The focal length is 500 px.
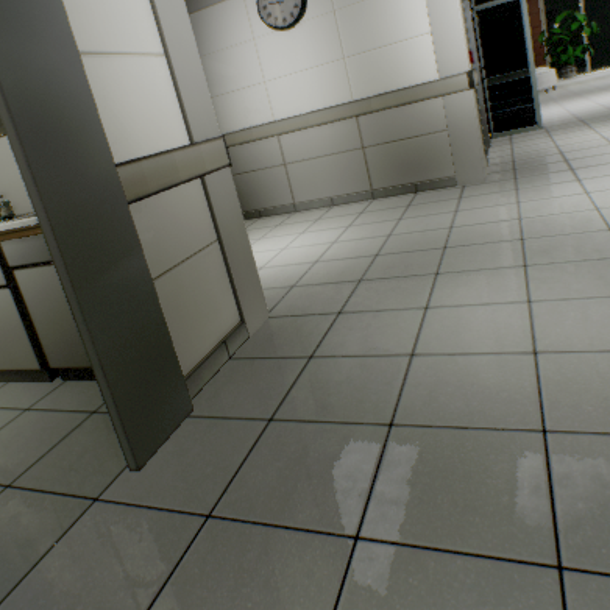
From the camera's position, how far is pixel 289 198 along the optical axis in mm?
6133

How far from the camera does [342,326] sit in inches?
110

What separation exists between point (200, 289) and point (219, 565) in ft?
4.42

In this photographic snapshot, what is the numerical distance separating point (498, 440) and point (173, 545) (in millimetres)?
1079

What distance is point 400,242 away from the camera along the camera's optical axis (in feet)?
13.0

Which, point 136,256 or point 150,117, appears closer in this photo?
point 136,256

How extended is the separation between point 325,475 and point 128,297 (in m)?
1.00

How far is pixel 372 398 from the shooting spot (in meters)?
2.11

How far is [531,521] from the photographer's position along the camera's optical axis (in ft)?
4.73

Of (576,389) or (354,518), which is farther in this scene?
(576,389)

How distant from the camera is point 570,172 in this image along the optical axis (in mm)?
4787

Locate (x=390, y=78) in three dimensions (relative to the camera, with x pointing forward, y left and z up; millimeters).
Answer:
(5127, -918, 2440)

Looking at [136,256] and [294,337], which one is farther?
[294,337]

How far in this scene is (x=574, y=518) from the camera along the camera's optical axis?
1.42 metres

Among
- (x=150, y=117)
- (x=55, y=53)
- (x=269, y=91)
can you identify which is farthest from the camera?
(x=269, y=91)

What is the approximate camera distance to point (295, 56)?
534 cm

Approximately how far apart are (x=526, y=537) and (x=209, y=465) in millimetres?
1072

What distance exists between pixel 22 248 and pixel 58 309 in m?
0.38

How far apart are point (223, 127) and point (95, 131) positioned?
447 centimetres

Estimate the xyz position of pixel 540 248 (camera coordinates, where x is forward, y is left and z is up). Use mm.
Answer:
(3178, -1460, 370)

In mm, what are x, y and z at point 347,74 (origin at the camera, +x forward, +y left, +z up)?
(5249, -464, 2564)

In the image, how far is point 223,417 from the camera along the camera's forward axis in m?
2.23

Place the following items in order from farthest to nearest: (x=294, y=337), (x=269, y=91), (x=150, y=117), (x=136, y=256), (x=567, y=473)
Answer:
1. (x=269, y=91)
2. (x=294, y=337)
3. (x=150, y=117)
4. (x=136, y=256)
5. (x=567, y=473)
